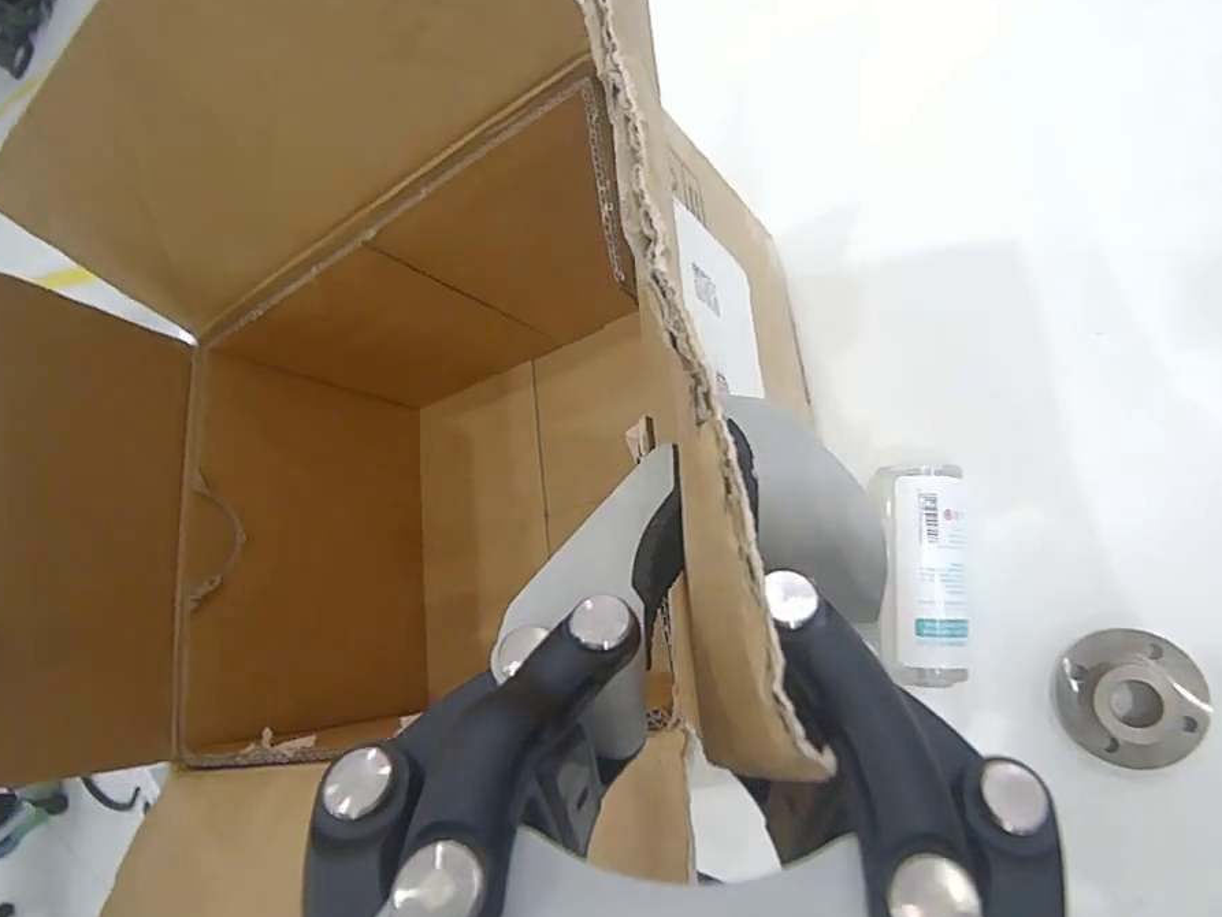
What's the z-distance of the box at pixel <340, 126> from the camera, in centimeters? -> Looks like 28.3 centimeters.
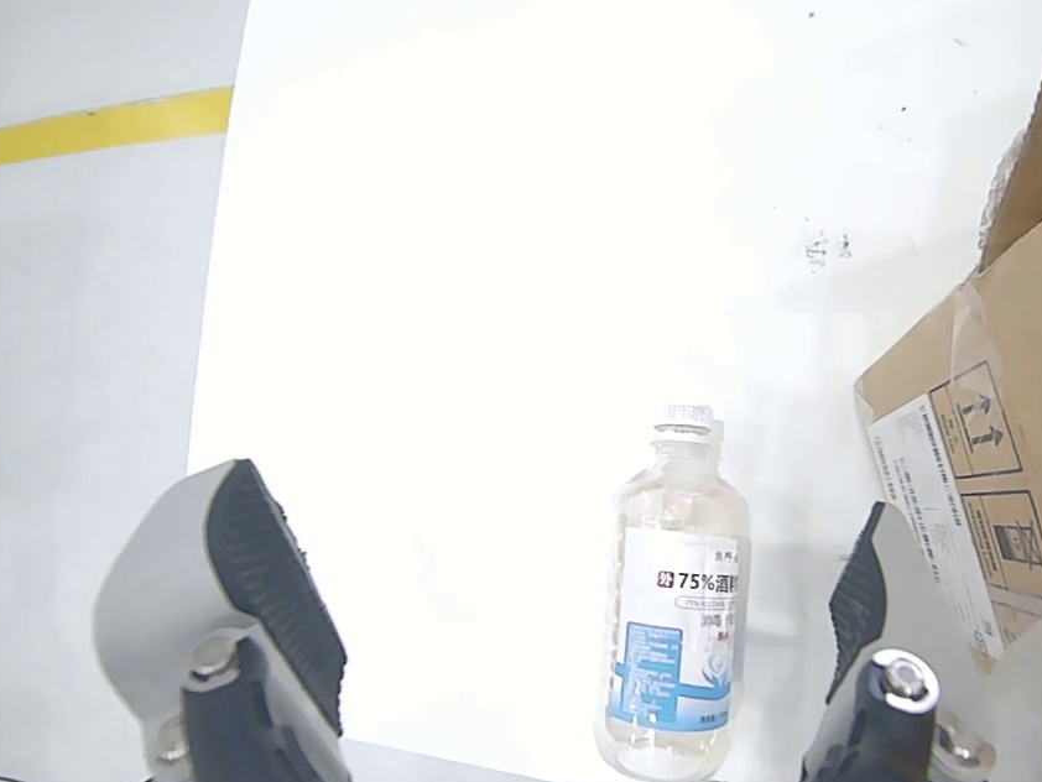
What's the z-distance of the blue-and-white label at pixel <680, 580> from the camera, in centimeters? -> Looks like 26.9 centimeters.
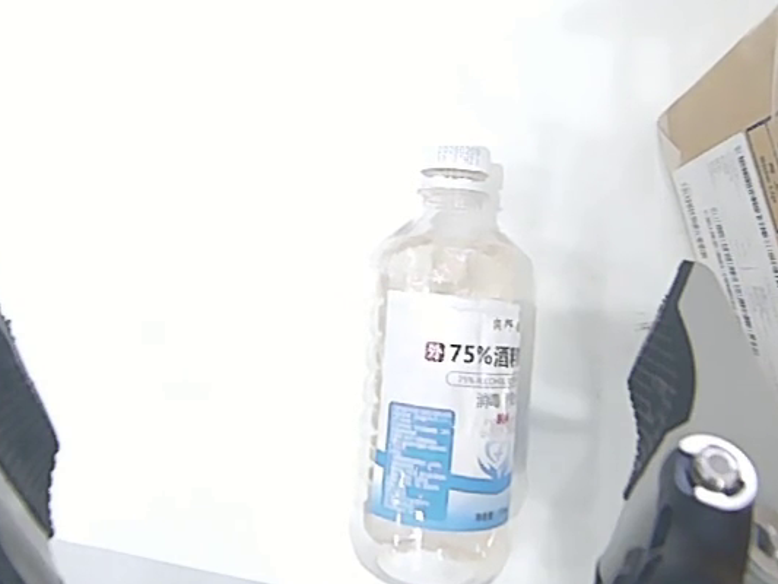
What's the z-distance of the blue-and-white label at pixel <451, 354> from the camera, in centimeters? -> Looks like 26.9 centimeters.
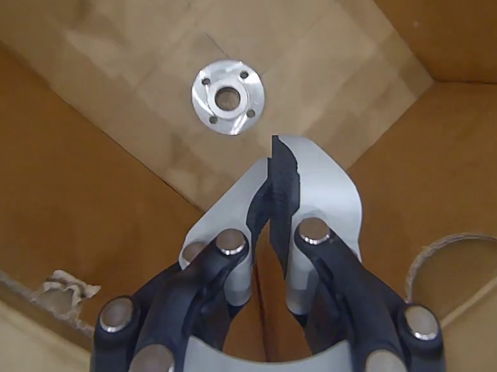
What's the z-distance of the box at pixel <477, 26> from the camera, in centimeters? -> Looks like 17.1 centimeters.
